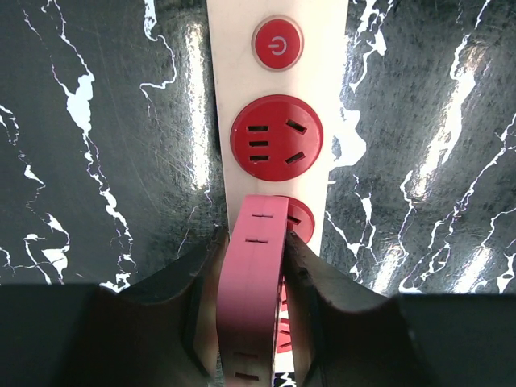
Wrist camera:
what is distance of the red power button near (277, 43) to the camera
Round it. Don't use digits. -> Eleven centimetres
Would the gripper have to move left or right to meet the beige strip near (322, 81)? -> Right
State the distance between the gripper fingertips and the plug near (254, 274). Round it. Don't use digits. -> Five centimetres
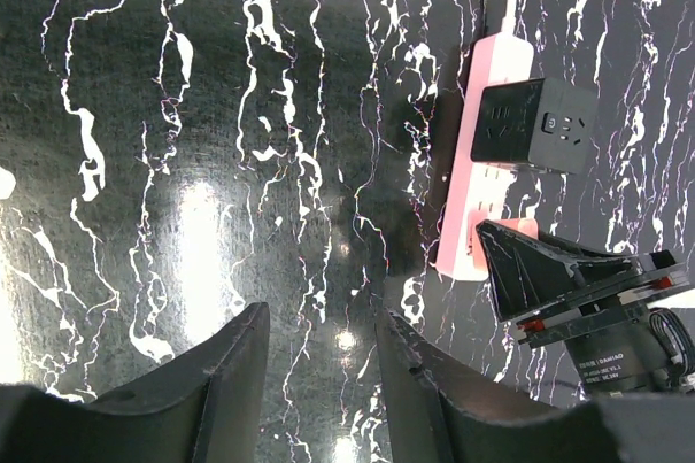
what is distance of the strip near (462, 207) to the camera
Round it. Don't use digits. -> Thirty-seven centimetres
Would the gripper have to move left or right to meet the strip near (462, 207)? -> Right
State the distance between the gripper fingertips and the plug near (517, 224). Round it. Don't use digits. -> Twenty-four centimetres
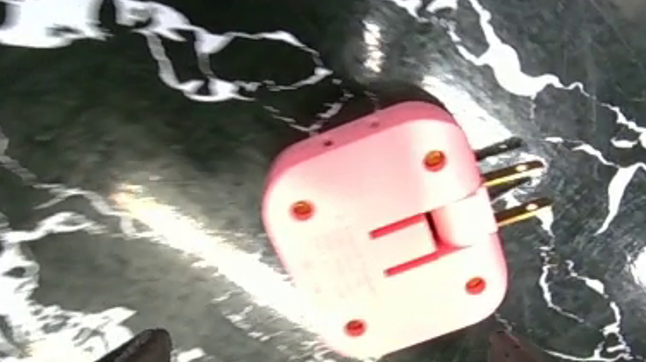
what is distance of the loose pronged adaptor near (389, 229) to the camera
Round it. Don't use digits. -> Eighteen centimetres
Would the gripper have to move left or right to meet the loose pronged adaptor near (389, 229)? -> Right
